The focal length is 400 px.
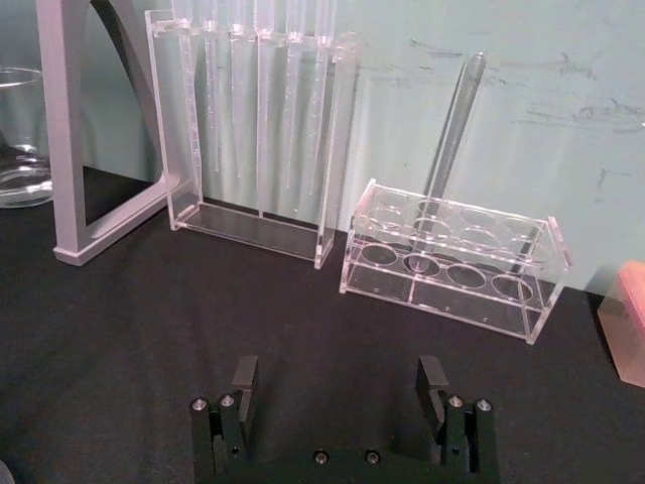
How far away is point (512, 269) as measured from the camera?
36.5cm

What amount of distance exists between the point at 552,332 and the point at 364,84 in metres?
0.254

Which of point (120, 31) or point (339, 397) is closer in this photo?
point (339, 397)

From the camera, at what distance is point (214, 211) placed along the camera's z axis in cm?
41.2

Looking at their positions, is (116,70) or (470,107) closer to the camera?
(470,107)

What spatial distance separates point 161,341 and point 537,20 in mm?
343

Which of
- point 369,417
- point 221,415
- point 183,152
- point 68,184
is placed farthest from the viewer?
point 183,152

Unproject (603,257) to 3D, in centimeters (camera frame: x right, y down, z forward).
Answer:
(24.7, 1.4, 34.3)

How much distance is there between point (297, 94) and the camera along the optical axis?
0.350m

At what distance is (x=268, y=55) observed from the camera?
33.8 cm

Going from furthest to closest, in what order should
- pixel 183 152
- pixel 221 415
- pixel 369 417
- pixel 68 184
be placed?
pixel 183 152
pixel 68 184
pixel 369 417
pixel 221 415

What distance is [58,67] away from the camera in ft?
0.903

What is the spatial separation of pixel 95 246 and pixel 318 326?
0.204m

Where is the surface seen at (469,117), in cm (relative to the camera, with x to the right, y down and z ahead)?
(12.1, -10.2, 32.2)

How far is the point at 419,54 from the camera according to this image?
311 mm

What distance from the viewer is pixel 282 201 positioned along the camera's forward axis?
1.374 ft

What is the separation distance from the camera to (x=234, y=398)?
0.140m

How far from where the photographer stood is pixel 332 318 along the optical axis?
0.304m

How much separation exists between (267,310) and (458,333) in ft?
0.480

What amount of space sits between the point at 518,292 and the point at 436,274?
0.229ft

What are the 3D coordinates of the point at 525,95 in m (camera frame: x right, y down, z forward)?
(0.157, -0.112, 0.301)

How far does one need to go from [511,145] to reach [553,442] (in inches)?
8.55

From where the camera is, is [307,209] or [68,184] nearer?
[68,184]
